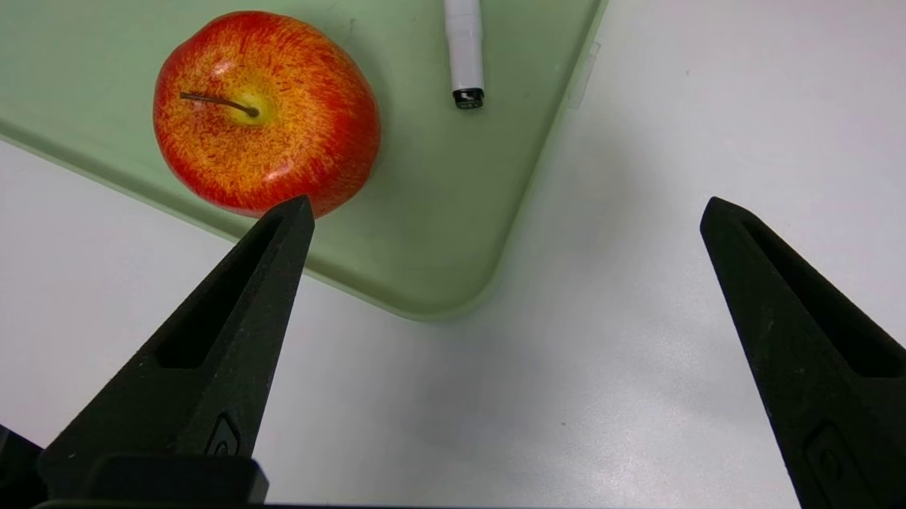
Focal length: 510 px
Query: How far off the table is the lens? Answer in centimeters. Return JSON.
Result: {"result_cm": 22.5}
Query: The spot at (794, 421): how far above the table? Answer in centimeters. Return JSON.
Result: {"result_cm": 13.3}
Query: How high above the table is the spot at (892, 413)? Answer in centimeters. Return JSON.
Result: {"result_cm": 15.0}
